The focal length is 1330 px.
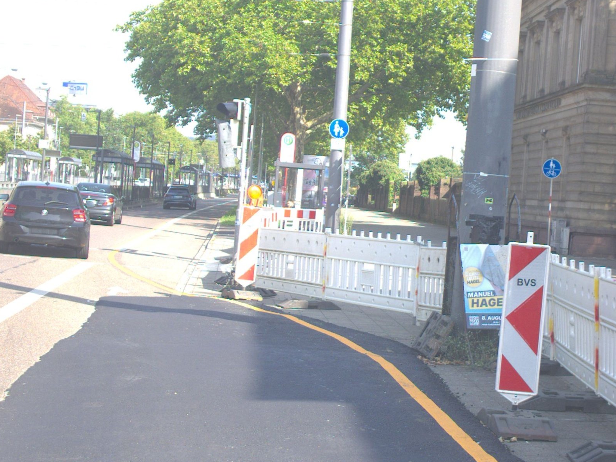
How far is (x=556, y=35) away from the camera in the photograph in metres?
48.6

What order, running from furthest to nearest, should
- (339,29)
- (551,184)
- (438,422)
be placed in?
(339,29), (551,184), (438,422)

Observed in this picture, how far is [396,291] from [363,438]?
889cm

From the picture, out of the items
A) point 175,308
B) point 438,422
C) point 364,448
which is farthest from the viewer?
point 175,308

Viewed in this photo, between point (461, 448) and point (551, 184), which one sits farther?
point (551, 184)

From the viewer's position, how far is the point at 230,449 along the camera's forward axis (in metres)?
7.98

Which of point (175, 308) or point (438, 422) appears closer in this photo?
point (438, 422)

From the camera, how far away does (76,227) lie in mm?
24880

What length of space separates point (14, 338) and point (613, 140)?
30.6 metres

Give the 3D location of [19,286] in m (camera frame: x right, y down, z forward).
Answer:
(-4.09, 0.78, 18.92)

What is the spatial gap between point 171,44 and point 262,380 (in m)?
47.4

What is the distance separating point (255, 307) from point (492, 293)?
5.01m

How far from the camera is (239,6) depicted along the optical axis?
183 ft

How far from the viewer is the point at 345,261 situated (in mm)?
18084

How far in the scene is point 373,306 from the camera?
1897 centimetres

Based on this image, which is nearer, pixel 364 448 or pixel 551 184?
pixel 364 448

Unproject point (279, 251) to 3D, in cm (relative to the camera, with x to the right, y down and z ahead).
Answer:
(-43, 31, 1996)

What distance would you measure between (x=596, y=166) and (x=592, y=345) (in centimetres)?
3101

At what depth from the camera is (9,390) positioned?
1044 cm

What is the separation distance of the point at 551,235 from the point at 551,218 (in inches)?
27.1

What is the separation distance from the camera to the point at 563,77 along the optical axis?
47.7m

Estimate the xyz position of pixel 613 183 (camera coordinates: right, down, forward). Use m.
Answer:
(9.49, -1.45, 41.03)

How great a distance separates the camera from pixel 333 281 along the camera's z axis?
1850 cm
